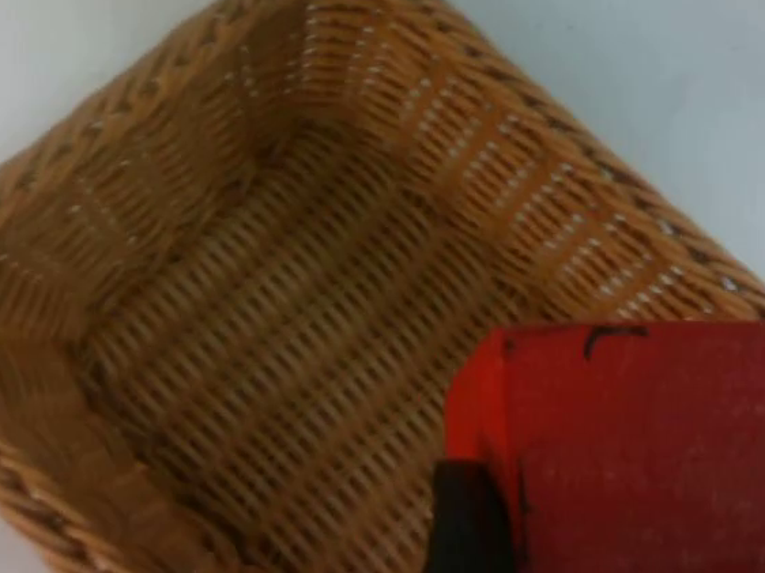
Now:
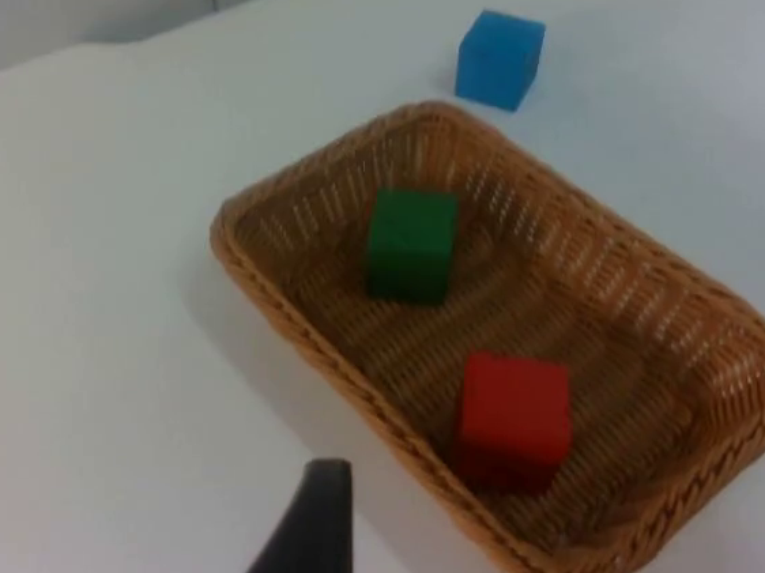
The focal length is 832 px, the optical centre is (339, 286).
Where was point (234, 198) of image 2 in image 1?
out of view
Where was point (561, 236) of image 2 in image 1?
[586, 241]
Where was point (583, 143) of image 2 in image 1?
out of view
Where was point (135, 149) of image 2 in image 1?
out of view
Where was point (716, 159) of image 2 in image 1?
out of view
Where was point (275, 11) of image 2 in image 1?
out of view
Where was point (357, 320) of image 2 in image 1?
[222, 415]
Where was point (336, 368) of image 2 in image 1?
out of view
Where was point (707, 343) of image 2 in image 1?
out of view
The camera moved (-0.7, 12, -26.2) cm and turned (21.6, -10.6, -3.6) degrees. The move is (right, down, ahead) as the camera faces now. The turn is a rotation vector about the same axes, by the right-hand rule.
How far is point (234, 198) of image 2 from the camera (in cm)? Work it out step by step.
In image 1: out of view, so can't triangulate
Depth ≈ 49.6 cm
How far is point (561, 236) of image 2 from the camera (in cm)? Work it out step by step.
In image 1: (586, 241)
Lens distortion: small
Corrected for the turn = (586, 241) rotated by (-21.6, 10.6, 3.6) degrees = (780, 599)
Disparity in y = 599 − 236 = 363 px
Pixels from centre = 599 − 286 = 313 px
Depth = (focal length × move down − pixels from centre × move ahead) ÷ disparity = (832 × 12 − 313 × (-26.2)) ÷ 363 = (9984 − (-8200.6)) ÷ 363 = 18184.6 ÷ 363 = 50.1 cm
